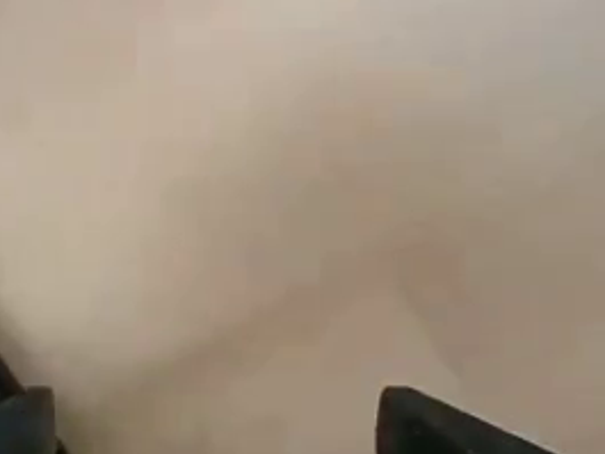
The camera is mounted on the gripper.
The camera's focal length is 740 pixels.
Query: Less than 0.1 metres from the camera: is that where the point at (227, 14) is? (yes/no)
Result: No.
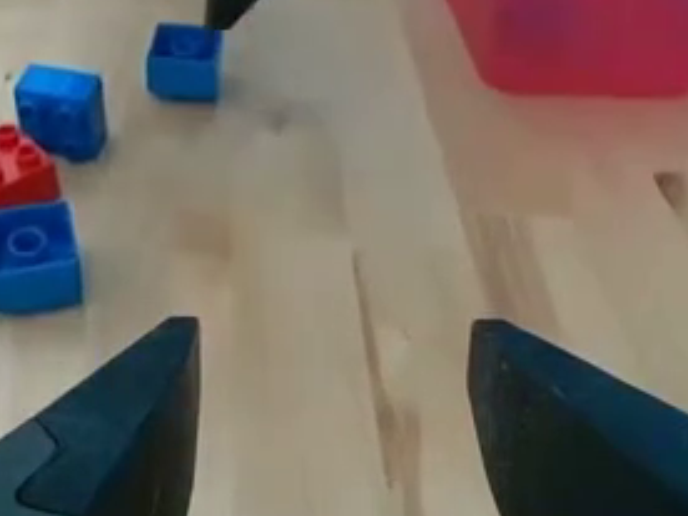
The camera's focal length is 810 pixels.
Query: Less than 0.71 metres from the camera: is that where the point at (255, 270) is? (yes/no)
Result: Yes.
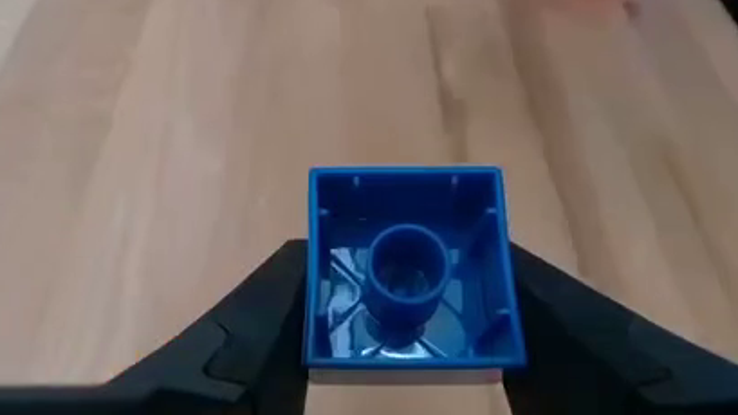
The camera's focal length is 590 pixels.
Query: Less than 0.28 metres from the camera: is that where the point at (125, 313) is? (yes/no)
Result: Yes.
